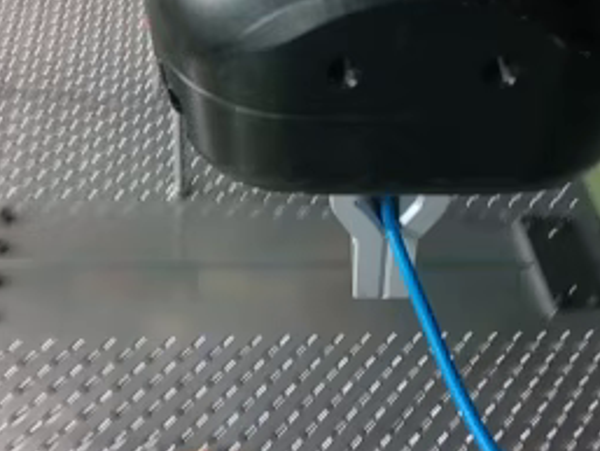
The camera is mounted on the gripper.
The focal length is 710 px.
How far into the scene is the spot at pixel column 489, row 361, counting from the camera (mm)? Just the number.

518

Tell me if the spot at pixel column 185, row 377 is beyond 300 mm from the camera. Yes or no?

Yes.

Please report the distance between the lens and the spot at pixel column 232, row 370. I need it in mm. Just the number.

487

Tell me the distance between the camera and the spot at pixel column 120, row 139. I need it in mm. Just the number.

617

If I'm looking through this camera, how far away is the spot at pixel column 239, row 449 (mm)? Just the number.

450

